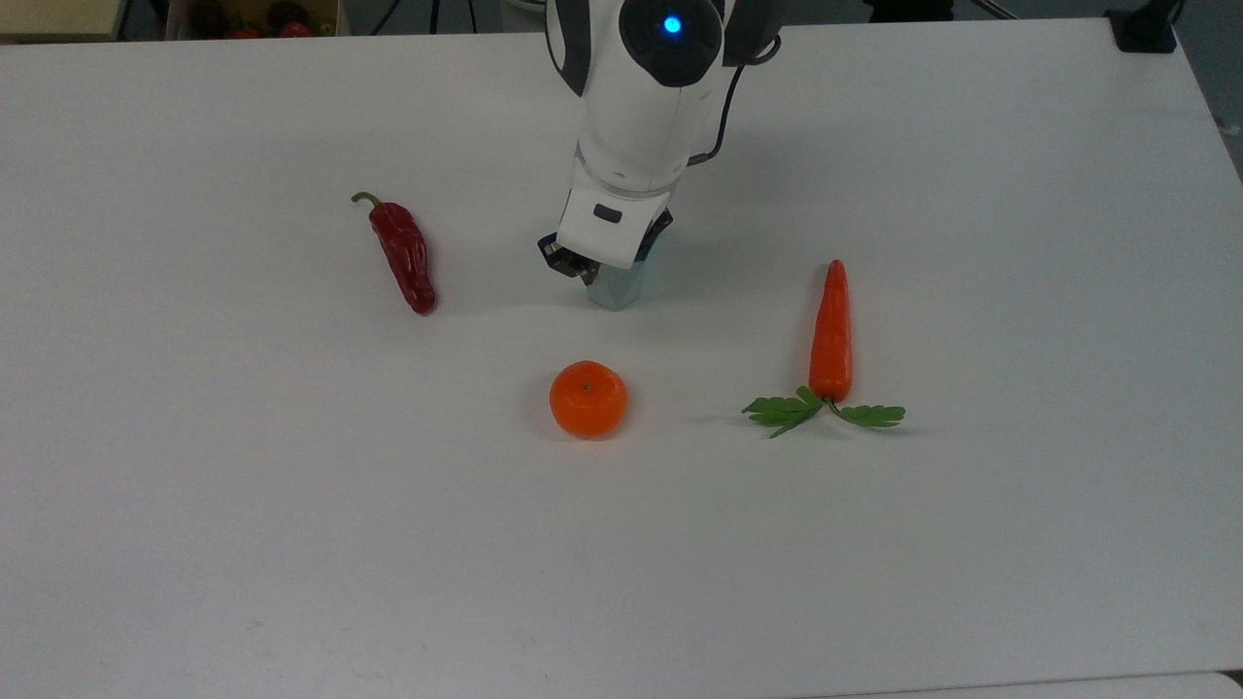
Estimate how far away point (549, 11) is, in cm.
64.4
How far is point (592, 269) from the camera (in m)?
0.831
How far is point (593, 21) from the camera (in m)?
0.585
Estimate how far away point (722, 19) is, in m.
0.630
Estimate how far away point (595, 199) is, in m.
0.662
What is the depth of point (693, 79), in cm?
55.7
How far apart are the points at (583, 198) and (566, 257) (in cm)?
13.0
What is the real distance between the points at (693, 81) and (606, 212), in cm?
13.7
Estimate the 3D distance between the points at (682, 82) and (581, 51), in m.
0.090
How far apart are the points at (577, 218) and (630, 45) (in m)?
0.152
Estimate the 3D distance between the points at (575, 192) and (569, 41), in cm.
11.1
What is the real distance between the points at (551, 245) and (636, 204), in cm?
13.9
